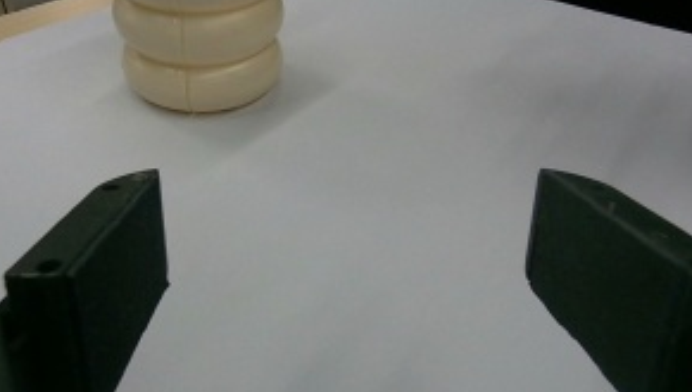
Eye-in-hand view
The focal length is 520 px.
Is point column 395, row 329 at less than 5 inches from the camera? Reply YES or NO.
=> NO
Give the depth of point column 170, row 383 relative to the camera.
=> 7.3 inches
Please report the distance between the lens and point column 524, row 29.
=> 18.1 inches
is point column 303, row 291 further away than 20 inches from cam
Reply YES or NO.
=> NO
